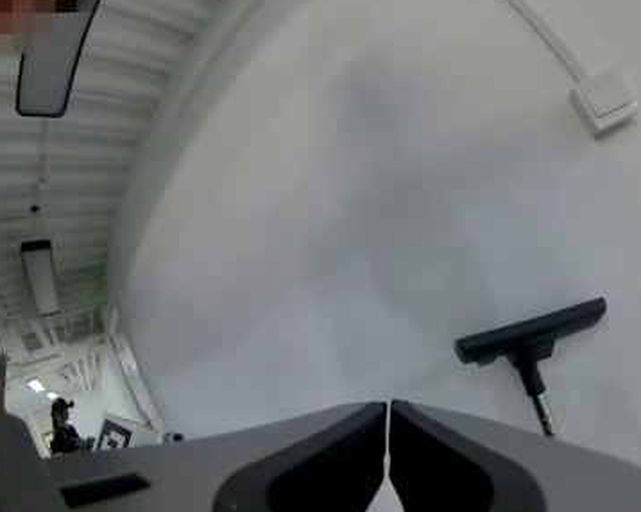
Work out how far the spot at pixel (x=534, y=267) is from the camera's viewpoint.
15.1 in
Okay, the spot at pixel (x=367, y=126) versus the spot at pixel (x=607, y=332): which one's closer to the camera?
the spot at pixel (x=607, y=332)
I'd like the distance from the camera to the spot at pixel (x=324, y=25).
24.7 in
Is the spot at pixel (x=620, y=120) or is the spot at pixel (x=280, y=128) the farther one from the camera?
the spot at pixel (x=280, y=128)
